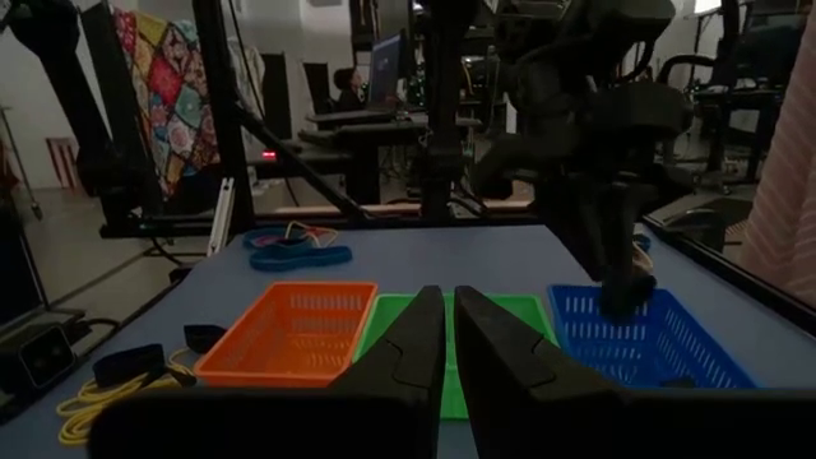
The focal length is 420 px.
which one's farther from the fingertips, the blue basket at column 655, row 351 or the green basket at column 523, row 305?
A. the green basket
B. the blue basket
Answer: B. the blue basket
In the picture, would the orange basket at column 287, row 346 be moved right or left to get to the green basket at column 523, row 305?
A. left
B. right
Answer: B. right
